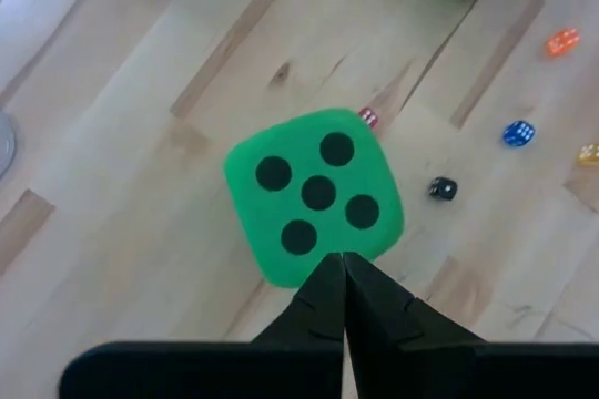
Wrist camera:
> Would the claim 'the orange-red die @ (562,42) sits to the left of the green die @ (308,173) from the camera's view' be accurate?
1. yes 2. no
2. no
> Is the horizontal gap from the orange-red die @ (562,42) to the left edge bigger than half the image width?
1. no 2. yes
2. yes
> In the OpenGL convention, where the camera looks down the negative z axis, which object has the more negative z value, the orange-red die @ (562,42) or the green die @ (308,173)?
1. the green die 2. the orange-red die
2. the orange-red die
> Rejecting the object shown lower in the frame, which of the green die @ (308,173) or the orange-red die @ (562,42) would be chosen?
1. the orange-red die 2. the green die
1. the orange-red die
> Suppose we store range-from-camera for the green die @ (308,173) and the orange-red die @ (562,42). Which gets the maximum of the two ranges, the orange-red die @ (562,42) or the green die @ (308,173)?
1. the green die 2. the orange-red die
2. the orange-red die
